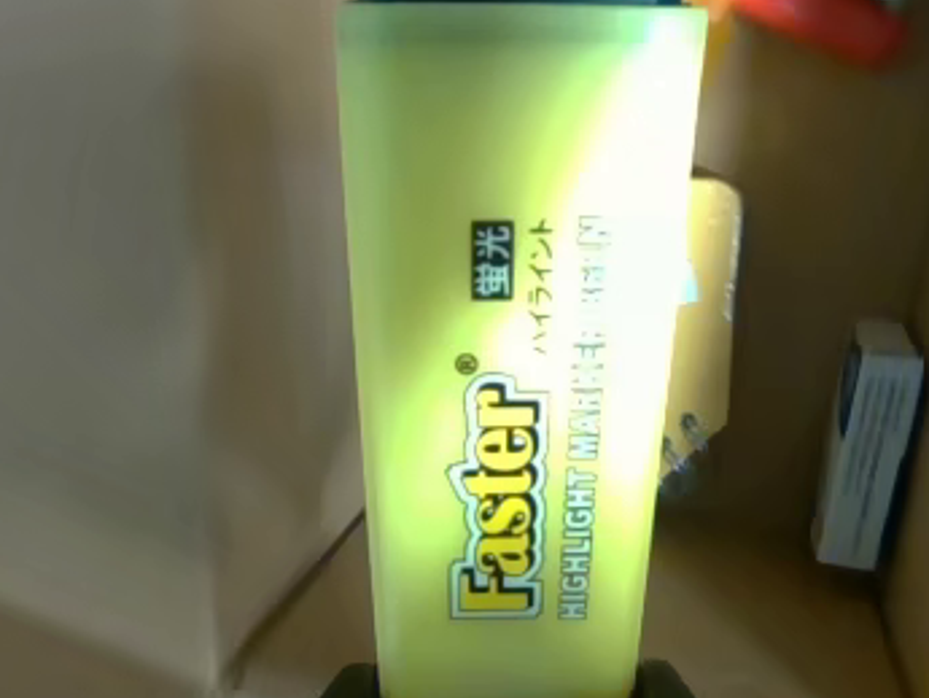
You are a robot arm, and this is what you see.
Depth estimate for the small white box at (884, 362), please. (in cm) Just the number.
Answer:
18.5
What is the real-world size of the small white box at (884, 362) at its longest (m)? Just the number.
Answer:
0.056
